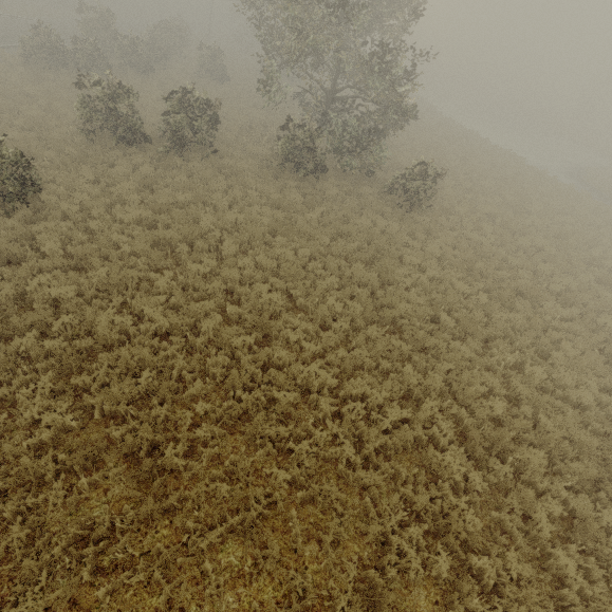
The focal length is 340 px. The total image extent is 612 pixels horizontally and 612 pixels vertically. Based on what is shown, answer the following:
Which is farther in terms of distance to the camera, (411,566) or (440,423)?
(440,423)

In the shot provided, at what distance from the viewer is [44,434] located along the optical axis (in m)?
5.82

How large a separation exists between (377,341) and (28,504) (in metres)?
7.69

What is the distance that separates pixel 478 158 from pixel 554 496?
27653mm

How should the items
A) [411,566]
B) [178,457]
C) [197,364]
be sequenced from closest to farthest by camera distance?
[411,566] < [178,457] < [197,364]

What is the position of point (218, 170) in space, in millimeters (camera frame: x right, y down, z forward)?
(-4187, -6402, 16207)

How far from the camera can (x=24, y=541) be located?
478 centimetres

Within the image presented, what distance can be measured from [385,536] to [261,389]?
3.68 m

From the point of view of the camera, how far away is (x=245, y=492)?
608 cm

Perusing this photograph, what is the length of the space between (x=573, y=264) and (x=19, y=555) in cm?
2052

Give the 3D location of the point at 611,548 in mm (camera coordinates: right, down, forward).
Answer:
(5750, 4570, 6325)

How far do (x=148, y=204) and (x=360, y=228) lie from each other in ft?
27.7

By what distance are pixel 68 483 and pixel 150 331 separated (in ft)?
11.4

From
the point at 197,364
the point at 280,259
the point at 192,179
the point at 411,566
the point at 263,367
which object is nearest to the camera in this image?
the point at 411,566

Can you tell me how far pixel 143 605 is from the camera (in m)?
4.68

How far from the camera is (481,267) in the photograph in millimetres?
13716

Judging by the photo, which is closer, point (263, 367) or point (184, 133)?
point (263, 367)

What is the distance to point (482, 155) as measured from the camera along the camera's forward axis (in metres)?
27.7

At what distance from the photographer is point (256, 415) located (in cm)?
679

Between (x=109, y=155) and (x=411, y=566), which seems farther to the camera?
(x=109, y=155)

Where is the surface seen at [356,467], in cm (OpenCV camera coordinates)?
(101, 325, 671)

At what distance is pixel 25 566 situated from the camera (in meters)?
4.37

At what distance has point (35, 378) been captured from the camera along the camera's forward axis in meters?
6.71
